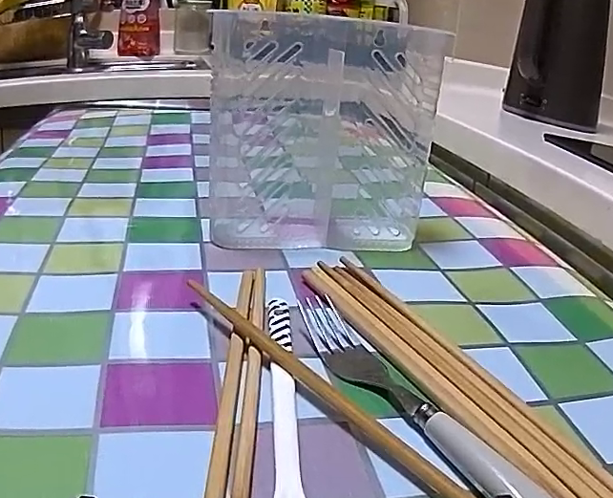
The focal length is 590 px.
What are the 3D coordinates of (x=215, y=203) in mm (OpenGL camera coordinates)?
(-59, 31, -382)

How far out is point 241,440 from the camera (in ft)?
0.689

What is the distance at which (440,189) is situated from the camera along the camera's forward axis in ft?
1.809

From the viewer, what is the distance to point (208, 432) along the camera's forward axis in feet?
0.710

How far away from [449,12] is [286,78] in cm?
90.1

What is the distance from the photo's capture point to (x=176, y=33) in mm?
1378

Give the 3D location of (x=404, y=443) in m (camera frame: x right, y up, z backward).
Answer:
(0.037, -0.071, -0.208)

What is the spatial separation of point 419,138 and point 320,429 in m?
0.231

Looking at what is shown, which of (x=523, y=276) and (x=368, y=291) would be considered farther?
(x=523, y=276)

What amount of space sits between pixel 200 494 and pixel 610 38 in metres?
1.171

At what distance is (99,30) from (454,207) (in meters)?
1.132

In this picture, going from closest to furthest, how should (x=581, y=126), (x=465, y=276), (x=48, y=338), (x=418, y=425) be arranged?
(x=418, y=425) < (x=48, y=338) < (x=465, y=276) < (x=581, y=126)

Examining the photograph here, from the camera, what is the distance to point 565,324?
1.071ft

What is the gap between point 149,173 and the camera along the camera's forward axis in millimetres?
536

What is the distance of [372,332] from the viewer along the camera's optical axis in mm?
290

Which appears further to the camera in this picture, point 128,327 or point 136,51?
point 136,51

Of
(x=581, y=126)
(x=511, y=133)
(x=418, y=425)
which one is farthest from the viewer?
(x=581, y=126)

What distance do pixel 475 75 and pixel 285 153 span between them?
885mm

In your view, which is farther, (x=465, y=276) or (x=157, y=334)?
(x=465, y=276)

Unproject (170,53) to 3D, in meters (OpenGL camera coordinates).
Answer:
(-0.331, 0.495, -1.382)

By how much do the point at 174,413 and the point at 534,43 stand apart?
77.1cm

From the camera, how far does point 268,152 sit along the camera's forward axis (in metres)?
0.375

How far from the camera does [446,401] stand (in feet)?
0.793
